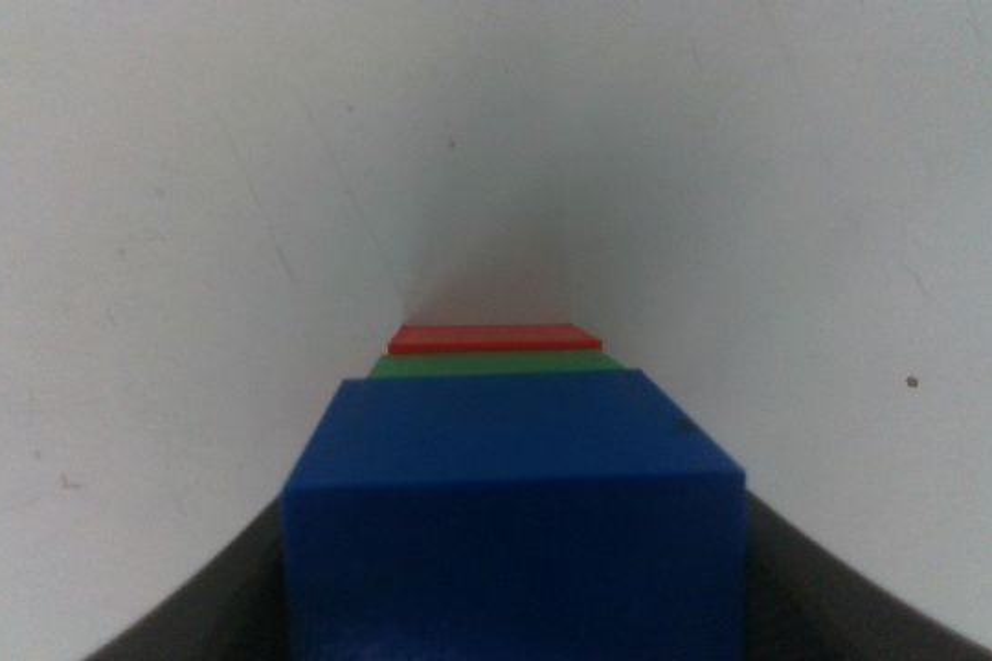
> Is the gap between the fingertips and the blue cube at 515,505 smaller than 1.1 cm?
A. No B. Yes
A
